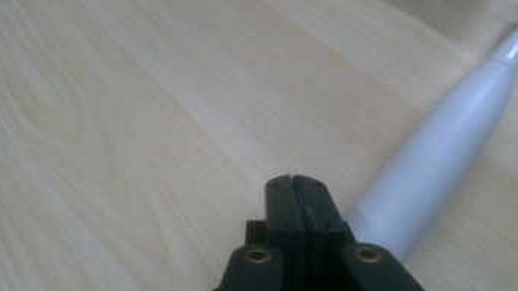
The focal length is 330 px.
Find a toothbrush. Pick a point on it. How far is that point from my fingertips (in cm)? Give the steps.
Where the fingertips would meet: pixel (288, 199), depth ≈ 11.2 cm
Toothbrush: pixel (439, 150), depth ≈ 13.3 cm
Ahead = object depth - fingertip depth = 13.3 - 11.2 = 2.1 cm
Right of the fingertips ≈ 6.4 cm
Down from the fingertips ≈ -1.9 cm
Distance = sqrt(ahead^2 + right^2 + down^2) = sqrt(2.1^2 + 6.4^2 + (-1.9)^2) = 7.0 cm
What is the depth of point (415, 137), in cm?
14.2
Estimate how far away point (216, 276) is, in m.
0.124
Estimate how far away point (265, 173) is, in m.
0.142
